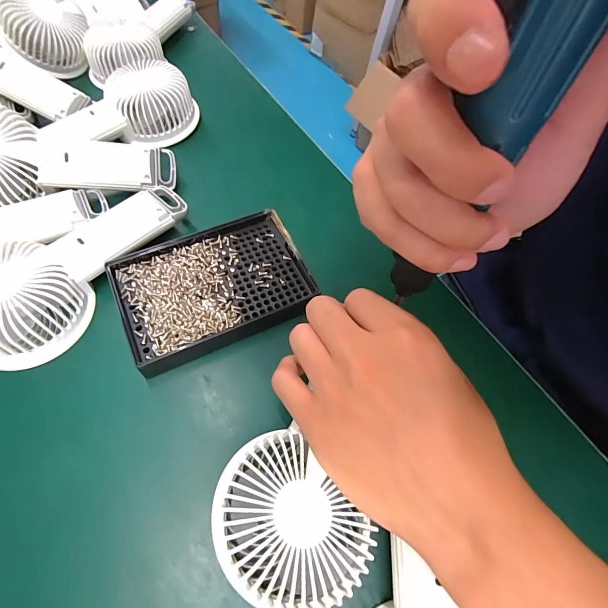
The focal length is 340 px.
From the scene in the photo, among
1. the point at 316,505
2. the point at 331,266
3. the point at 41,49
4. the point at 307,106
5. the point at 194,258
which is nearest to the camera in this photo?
the point at 316,505

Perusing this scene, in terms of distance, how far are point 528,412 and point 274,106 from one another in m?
0.374

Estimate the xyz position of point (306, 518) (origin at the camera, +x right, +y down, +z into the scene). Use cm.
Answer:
(0.0, 10.4, 16.7)

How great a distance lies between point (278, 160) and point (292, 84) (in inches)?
61.23

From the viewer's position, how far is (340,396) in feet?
0.537

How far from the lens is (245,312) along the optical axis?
0.246 m

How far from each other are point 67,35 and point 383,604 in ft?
1.799

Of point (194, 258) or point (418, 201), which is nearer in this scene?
point (418, 201)

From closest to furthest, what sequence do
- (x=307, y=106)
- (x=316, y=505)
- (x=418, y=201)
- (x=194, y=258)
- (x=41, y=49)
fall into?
(x=418, y=201)
(x=316, y=505)
(x=194, y=258)
(x=41, y=49)
(x=307, y=106)

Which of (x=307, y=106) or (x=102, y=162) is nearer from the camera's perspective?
(x=102, y=162)

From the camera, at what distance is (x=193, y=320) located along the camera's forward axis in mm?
229

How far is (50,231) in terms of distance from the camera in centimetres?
24.9

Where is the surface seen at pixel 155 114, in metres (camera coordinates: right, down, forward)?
(-0.142, -0.181, 0.313)

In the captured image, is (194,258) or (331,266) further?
(331,266)

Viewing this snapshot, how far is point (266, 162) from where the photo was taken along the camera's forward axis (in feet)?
1.154

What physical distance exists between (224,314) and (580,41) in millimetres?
208

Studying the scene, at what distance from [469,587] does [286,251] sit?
0.220 metres

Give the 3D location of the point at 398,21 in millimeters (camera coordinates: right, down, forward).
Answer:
(285, -877, 1095)

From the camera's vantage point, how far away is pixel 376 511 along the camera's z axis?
164 mm

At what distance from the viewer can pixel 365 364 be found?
16.4 cm

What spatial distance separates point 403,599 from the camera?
0.570 feet

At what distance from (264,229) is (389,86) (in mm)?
1174

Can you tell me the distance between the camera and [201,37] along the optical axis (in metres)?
0.445
